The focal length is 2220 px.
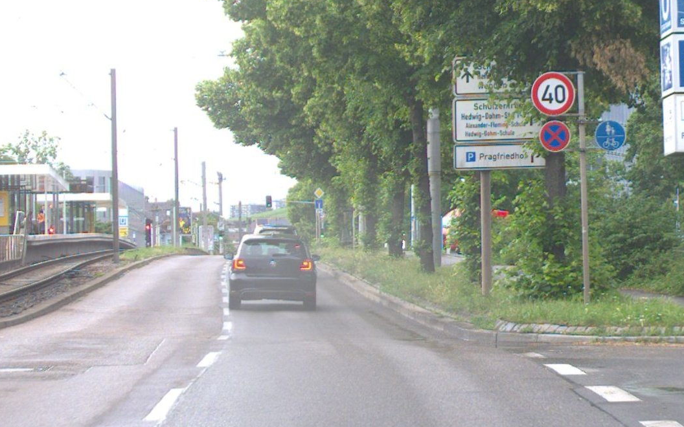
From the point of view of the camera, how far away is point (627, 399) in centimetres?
1662

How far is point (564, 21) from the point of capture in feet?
106

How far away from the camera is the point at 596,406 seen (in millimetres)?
16557

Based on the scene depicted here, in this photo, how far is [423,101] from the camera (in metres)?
54.6

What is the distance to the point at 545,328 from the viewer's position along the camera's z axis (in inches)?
1075

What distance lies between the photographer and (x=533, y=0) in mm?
30604

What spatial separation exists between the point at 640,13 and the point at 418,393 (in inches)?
624

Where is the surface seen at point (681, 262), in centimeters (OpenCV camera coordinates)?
(733, 105, 4770)

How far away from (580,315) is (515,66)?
308 inches

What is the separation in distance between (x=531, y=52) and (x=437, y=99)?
2146 cm

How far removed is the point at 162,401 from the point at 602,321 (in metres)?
10.5

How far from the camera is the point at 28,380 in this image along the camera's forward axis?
19.7 metres

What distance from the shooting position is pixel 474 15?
3275 cm

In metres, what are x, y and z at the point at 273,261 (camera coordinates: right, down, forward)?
(-1.27, 0.88, 40.88)

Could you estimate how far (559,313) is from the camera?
91.0ft

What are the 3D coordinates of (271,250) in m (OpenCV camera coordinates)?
(-1.29, 0.67, 41.06)
